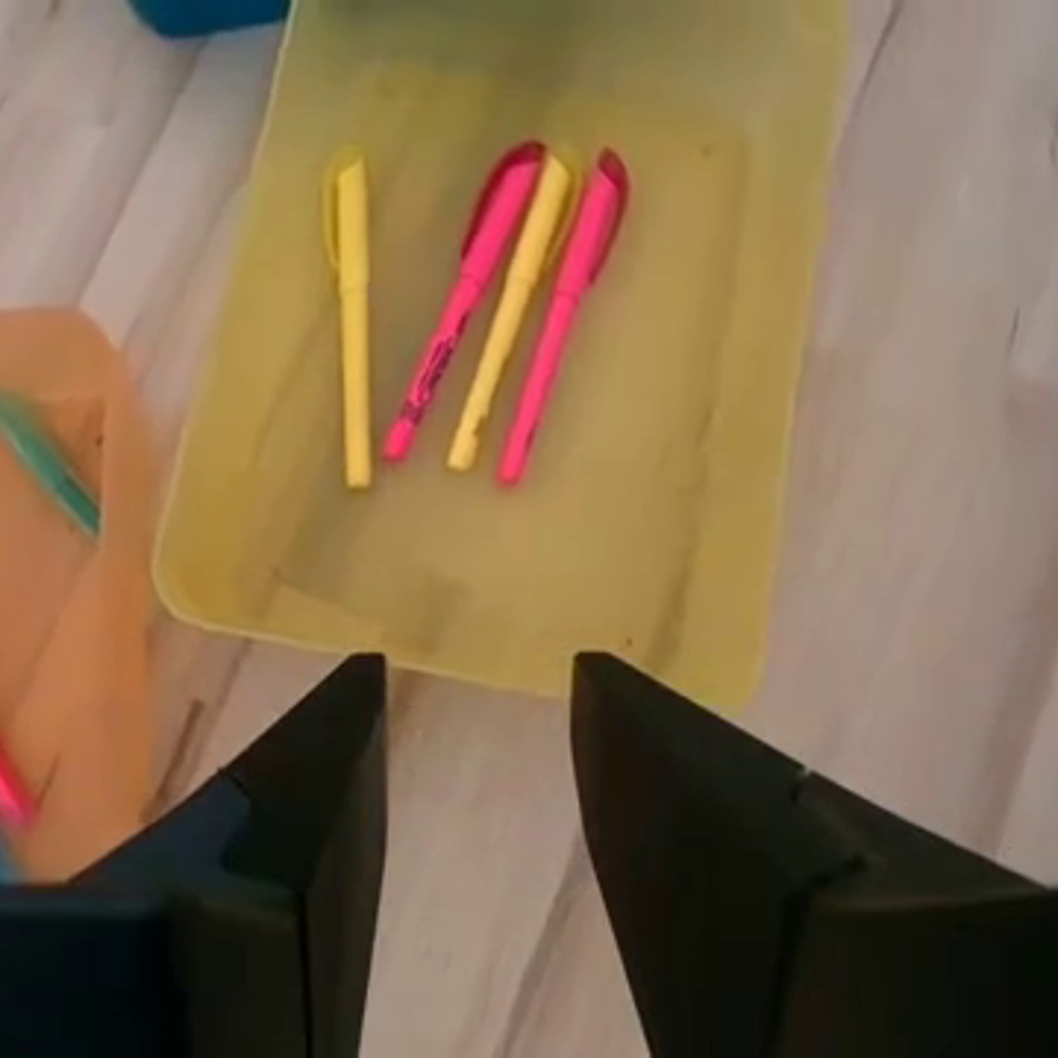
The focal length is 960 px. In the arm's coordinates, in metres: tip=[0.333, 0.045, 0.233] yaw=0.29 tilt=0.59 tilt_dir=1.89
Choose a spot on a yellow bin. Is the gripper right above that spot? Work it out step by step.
Yellow bin: pixel (465, 574)
Going straight down, the gripper lands at: (443, 748)
Gap right in the picture ~ 0.010 m
Gap up in the picture ~ 0.064 m
Picture right, in the arm's axes = (cos(yaw), sin(yaw)) = (cos(0.29), sin(0.29)) = (0.958, 0.286)
Picture up, in the arm's axes = (-sin(yaw), cos(yaw)) = (-0.286, 0.958)
Move = gap right * picture right + gap up * picture up = 0.010 * (0.958, 0.286) + 0.064 * (-0.286, 0.958) = (-0.009, 0.064) m
New position = tip + move = (0.333, 0.045) + (-0.009, 0.064) = (0.324, 0.109) m
Distance to move = sqrt((-0.009)**2 + 0.064**2) = 0.065 m
Lined up (within 0.02 m)? 0.065 >= 0.02, so no
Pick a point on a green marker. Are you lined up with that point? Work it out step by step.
Green marker: pixel (10, 409)
Going straight down, the gripper lands at: (443, 748)
Gap right in the picture ~ -0.164 m
Gap up in the picture ~ 0.127 m
Picture right, in the arm's axes = (cos(yaw), sin(yaw)) = (cos(0.29), sin(0.29)) = (0.958, 0.286)
Picture up, in the arm's axes = (-sin(yaw), cos(yaw)) = (-0.286, 0.958)
Move = gap right * picture right + gap up * picture up = -0.164 * (0.958, 0.286) + 0.127 * (-0.286, 0.958) = (-0.193, 0.075) m
New position = tip + move = (0.333, 0.045) + (-0.193, 0.075) = (0.140, 0.120) m
Distance to move = sqrt((-0.193)**2 + 0.075**2) = 0.207 m
Lined up (within 0.02 m)? 0.207 >= 0.02, so no
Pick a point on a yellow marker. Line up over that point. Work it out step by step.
Yellow marker: pixel (556, 177)
Going straight down, the gripper lands at: (443, 748)
Gap right in the picture ~ 0.046 m
Gap up in the picture ~ 0.215 m
Picture right, in the arm's axes = (cos(yaw), sin(yaw)) = (cos(0.29), sin(0.29)) = (0.958, 0.286)
Picture up, in the arm's axes = (-sin(yaw), cos(yaw)) = (-0.286, 0.958)
Move = gap right * picture right + gap up * picture up = 0.046 * (0.958, 0.286) + 0.215 * (-0.286, 0.958) = (-0.017, 0.219) m
New position = tip + move = (0.333, 0.045) + (-0.017, 0.219) = (0.316, 0.264) m
Distance to move = sqrt((-0.017)**2 + 0.219**2) = 0.220 m
Lined up already (within 0.02 m)? 0.220 >= 0.02, so no
